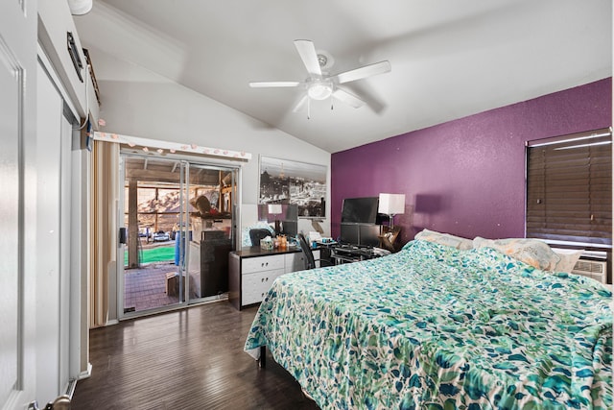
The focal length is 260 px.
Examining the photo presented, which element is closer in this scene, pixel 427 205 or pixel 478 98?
pixel 478 98

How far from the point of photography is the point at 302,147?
4660mm

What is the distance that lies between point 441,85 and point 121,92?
12.0ft

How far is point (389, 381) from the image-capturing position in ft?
4.05

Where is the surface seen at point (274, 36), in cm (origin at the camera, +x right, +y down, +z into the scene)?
(-29, -154, 238)

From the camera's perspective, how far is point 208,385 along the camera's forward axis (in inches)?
76.5

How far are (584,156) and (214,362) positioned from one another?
3679 millimetres

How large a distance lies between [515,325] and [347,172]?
3.53 meters

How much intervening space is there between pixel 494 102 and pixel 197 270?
412cm

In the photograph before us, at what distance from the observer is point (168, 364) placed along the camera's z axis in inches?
86.4

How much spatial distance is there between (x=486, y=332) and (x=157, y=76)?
4.26 meters

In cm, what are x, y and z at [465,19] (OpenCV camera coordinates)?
(113, -132, 185)

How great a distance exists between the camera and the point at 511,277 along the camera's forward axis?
83.0 inches

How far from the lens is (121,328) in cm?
284

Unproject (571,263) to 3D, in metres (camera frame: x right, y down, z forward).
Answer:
(2.23, 0.49, 2.20)

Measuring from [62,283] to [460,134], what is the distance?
3.95m

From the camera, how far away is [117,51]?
310 centimetres

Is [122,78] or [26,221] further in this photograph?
[122,78]

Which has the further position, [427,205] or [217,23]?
[427,205]

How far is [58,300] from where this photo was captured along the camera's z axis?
1.57m

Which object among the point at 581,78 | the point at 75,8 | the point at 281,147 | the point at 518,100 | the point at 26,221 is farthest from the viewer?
the point at 281,147

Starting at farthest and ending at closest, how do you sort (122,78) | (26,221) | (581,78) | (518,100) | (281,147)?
(281,147) → (122,78) → (518,100) → (581,78) → (26,221)

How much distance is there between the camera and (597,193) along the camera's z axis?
86.3 inches
